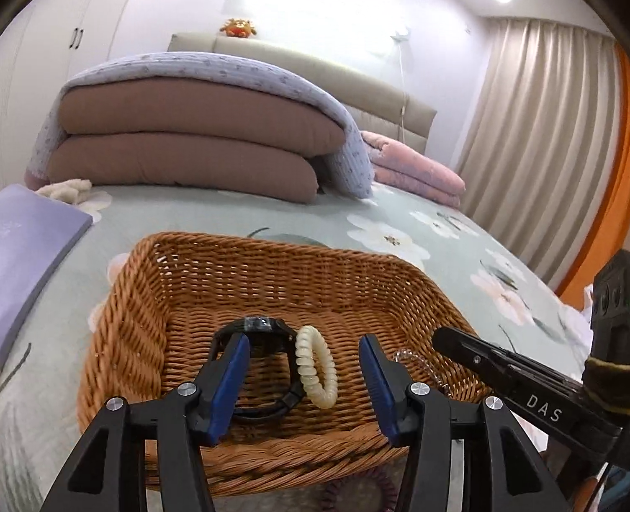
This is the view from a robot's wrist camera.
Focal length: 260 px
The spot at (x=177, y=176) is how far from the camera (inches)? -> Maybe 16.9 in.
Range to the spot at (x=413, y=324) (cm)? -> Depth: 25.6 cm.
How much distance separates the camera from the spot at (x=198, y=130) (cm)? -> Estimated at 41.4 cm.
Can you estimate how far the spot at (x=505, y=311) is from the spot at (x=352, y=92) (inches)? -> Around 60.5 in.
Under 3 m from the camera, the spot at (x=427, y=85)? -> Yes
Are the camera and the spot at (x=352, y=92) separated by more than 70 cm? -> Yes
